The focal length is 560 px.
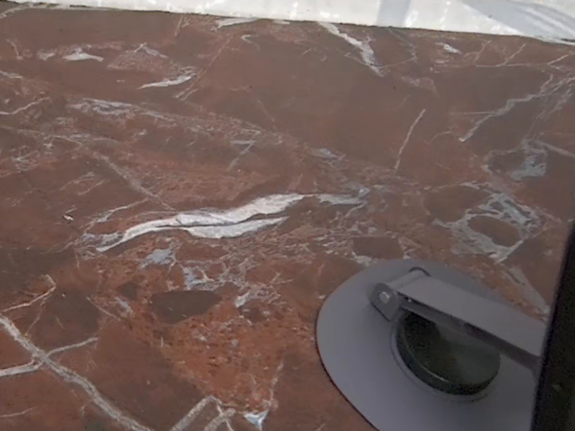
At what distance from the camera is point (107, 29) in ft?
1.190

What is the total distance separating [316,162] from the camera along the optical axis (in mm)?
301

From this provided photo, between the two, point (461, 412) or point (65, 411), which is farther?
point (461, 412)

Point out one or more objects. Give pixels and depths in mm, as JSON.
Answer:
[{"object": "grey disc stand", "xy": [392, 408], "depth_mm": 209}]

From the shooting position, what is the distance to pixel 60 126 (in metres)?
0.285

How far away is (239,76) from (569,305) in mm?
235

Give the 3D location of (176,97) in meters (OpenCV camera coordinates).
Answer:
(-0.064, -0.062, 0.322)

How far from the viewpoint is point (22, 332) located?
0.634 ft

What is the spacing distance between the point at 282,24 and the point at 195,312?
0.236 metres

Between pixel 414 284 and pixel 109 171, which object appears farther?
pixel 109 171

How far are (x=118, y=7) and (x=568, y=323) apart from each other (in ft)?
1.082

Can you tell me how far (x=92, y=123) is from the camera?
292 millimetres

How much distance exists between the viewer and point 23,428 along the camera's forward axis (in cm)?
16.7

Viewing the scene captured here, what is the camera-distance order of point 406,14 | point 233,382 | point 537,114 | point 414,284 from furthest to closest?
point 406,14
point 537,114
point 414,284
point 233,382

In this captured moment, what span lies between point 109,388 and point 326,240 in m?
0.116

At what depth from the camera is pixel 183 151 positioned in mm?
289

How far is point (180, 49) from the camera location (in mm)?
358

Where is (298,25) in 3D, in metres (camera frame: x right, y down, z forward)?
(0.002, -0.115, 0.401)
